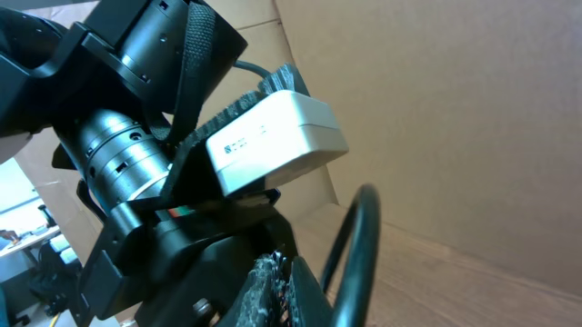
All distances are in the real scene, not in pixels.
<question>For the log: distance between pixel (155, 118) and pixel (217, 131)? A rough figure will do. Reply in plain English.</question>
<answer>Looks like 74 mm.</answer>
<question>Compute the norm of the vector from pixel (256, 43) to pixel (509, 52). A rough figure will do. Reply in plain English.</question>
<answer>722 mm or so.</answer>
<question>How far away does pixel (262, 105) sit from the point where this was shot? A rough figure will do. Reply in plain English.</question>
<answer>110 mm or so.</answer>
